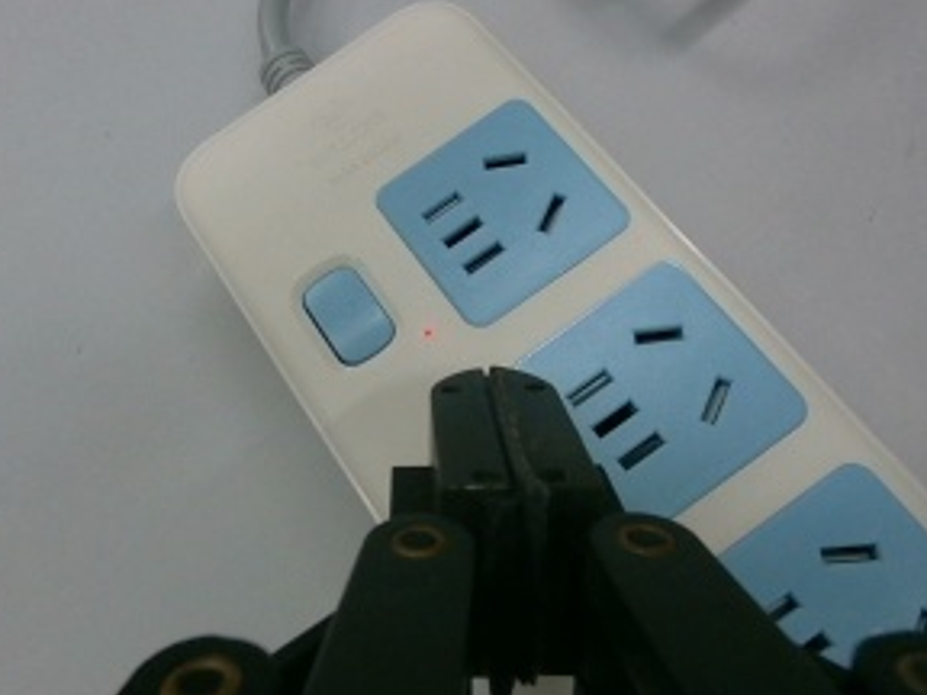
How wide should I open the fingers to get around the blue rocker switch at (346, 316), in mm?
12 mm
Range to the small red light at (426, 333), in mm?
120 mm
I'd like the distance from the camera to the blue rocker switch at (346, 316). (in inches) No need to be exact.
5 in
